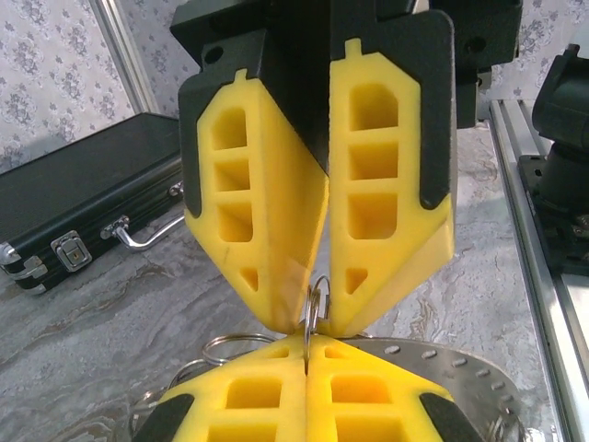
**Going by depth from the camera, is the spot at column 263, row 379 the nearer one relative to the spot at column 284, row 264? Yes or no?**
Yes.

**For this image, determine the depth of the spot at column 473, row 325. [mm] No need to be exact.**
281 mm.

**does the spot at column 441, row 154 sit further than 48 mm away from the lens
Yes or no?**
Yes.

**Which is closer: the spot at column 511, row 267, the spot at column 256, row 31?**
The spot at column 256, row 31.

